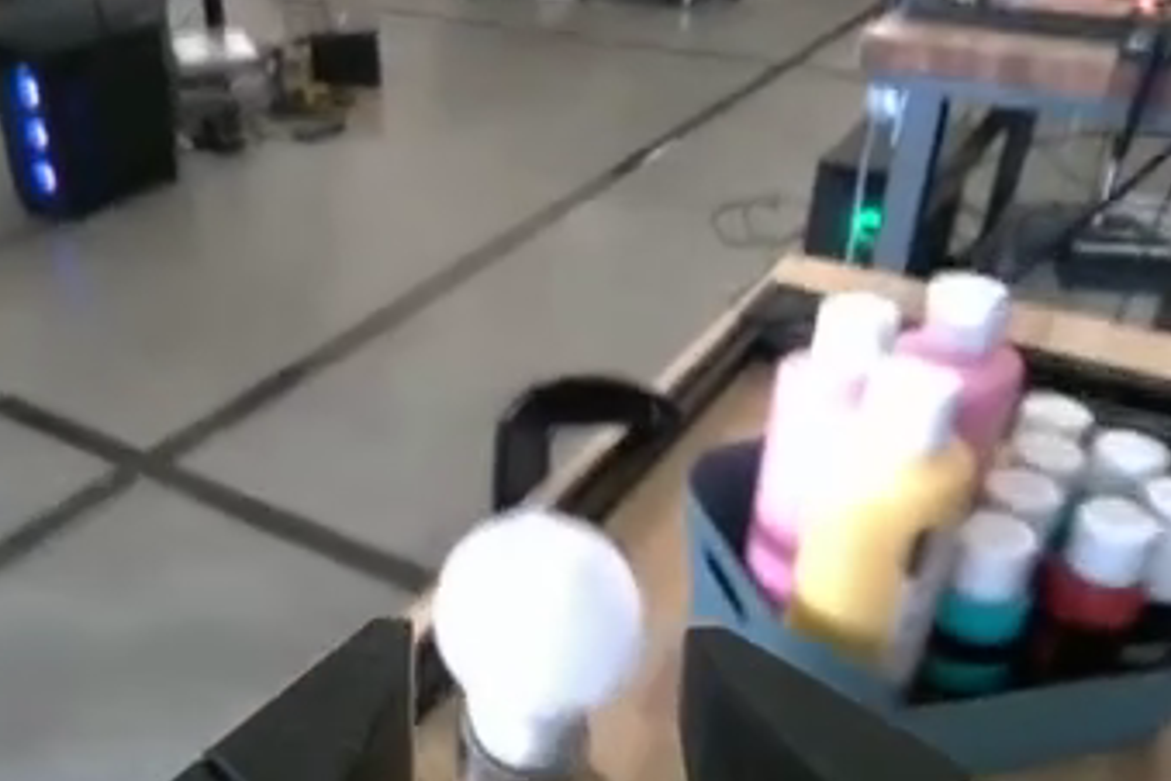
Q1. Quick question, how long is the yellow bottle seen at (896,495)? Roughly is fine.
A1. 0.10 m

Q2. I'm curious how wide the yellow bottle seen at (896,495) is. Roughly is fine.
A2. 0.05 m

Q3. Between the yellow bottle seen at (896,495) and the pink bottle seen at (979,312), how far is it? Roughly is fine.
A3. 0.10 m

